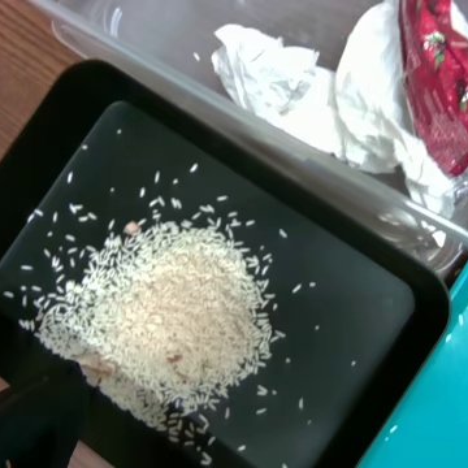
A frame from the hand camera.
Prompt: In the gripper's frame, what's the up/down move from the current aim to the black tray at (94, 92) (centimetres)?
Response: Up: 3.4 cm

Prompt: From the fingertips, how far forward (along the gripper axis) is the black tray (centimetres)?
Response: Approximately 21.9 cm

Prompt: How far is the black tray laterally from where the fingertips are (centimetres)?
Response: Left: 12.9 cm

